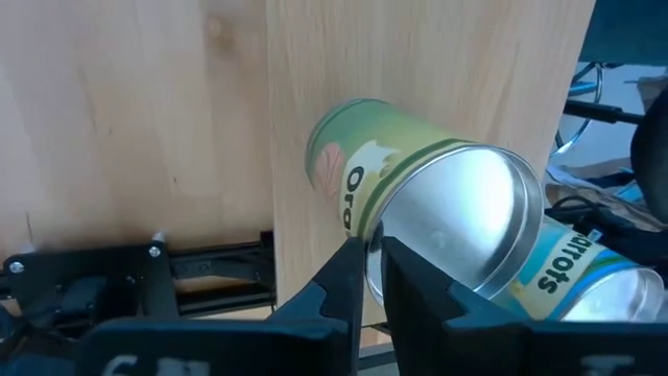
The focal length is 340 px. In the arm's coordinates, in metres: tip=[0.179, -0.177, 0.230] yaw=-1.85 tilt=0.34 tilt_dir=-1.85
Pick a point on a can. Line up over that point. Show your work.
Can: pixel (434, 189)
Where the gripper would land: (331, 208)
Gap right in the picture ≈ 0.035 m
Gap up in the picture ≈ 0.011 m
Picture right, in the arm's axes = (cos(yaw), sin(yaw)) = (cos(-1.85), sin(-1.85)) = (-0.276, -0.961)
Picture up, in the arm's axes = (-sin(yaw), cos(yaw)) = (0.961, -0.276)
Move = gap right · picture right + gap up · picture up = 0.035 · (-0.276, -0.961) + 0.011 · (0.961, -0.276) = (0.001, -0.037) m
New position = tip + move = (0.179, -0.177) + (0.001, -0.037) = (0.180, -0.214) m
Length of the move = √(0.001² + (-0.037)²) = 0.037 m
Lined up already (within 0.02 m)? 0.037 ≥ 0.02, so no
